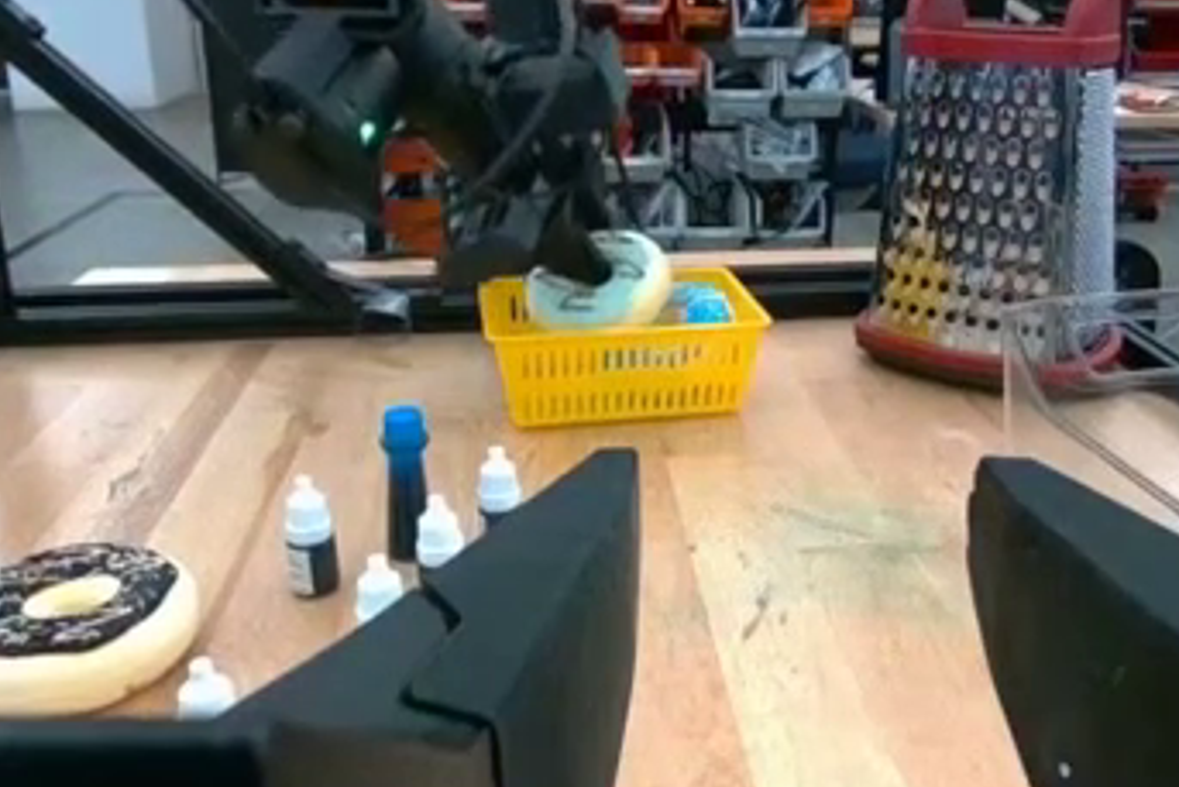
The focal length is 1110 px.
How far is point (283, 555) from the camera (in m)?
0.47
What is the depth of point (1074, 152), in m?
0.61
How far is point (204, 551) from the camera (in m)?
0.48
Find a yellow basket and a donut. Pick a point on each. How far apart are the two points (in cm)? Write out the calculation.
Yellow basket: at (644, 369), depth ≈ 60.1 cm
Donut: at (73, 623), depth ≈ 37.4 cm
Difference across the image ≈ 19.9 cm
Depth difference = 60.1 - 37.4 = 22.7 cm
Distance = sqrt(difference across the image^2 + depth difference^2) = sqrt(19.9^2 + 22.7^2) = 30.2 cm
